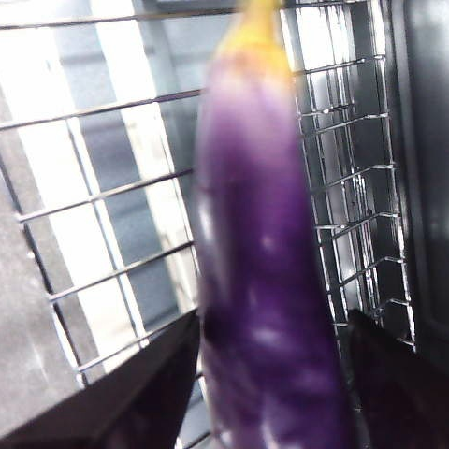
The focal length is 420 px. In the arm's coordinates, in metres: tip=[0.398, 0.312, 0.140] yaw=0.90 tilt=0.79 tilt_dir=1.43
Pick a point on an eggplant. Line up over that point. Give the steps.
Eggplant: at (275, 379)
Where the gripper would land: (276, 324)
Gap right in the image ≈ -0.008 m
Gap up in the image ≈ -0.011 m
Image right, in the arm's axes = (cos(yaw), sin(yaw)) = (cos(0.90), sin(0.90)) = (0.622, 0.783)
Image up, in the arm's axes = (-sin(yaw), cos(yaw)) = (-0.783, 0.622)
Move = gap right · image right + gap up · image up = -0.008 · (0.622, 0.783) + (-0.011) · (-0.783, 0.622) = (0.004, -0.013) m
New position = tip + move = (0.398, 0.312) + (0.004, -0.013) = (0.402, 0.299) m
Distance to move = √(0.004² + (-0.013)²) = 0.014 m
Lined up before the move (within 0.02 m)? 0.014 < 0.02, so yes
